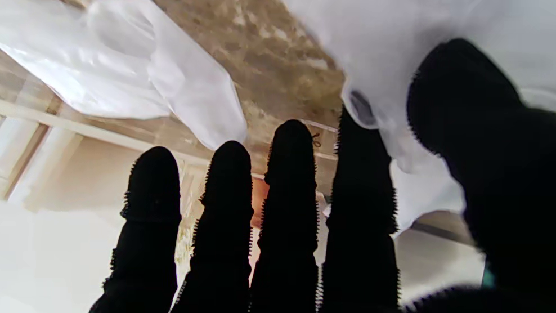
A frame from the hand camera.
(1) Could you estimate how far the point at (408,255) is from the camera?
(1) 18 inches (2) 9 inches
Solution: 1
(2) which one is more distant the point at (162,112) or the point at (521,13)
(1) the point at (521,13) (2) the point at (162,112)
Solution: 2
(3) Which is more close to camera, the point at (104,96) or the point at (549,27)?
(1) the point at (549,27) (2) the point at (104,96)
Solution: 1
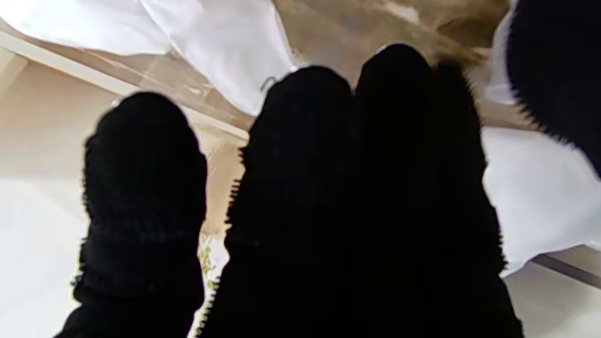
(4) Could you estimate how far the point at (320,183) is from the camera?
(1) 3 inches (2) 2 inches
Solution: 1
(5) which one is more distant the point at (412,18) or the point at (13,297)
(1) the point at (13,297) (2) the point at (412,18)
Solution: 1
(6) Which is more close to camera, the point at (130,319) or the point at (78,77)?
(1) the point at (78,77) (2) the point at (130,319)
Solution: 2
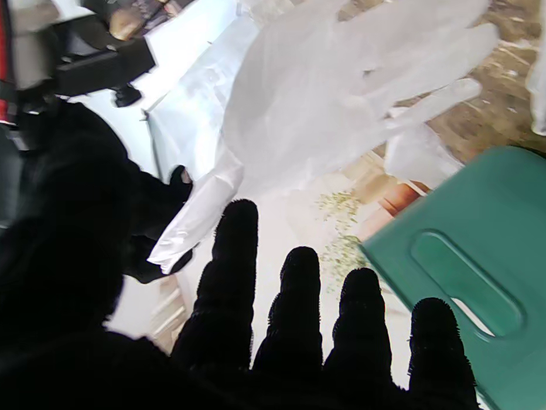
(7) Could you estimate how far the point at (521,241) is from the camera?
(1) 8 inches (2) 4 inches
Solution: 1
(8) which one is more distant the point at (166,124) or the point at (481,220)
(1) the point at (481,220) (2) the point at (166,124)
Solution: 2
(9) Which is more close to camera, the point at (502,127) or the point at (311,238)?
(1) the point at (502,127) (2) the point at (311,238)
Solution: 1
